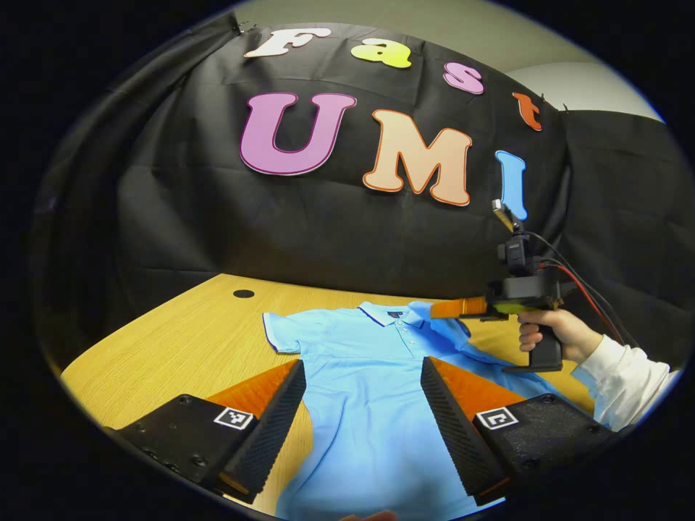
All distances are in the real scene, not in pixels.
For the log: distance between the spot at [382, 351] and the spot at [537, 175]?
85.6 cm
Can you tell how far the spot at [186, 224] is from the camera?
57.6 cm
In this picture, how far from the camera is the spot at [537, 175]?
57.8 cm
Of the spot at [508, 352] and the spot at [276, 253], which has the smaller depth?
the spot at [508, 352]
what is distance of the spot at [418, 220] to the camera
61.1 cm
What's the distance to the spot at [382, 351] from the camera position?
34.8 cm
